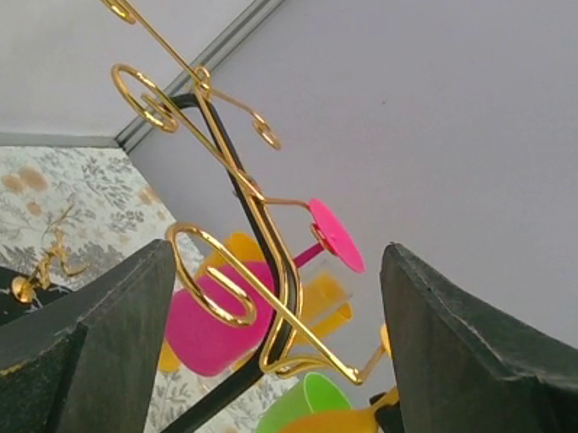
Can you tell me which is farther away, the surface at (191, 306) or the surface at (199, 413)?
That would be the surface at (191, 306).
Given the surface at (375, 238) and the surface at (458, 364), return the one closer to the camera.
That would be the surface at (458, 364).
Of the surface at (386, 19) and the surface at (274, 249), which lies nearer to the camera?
The surface at (274, 249) is in front.
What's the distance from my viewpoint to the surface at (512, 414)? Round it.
Maybe 7 cm.
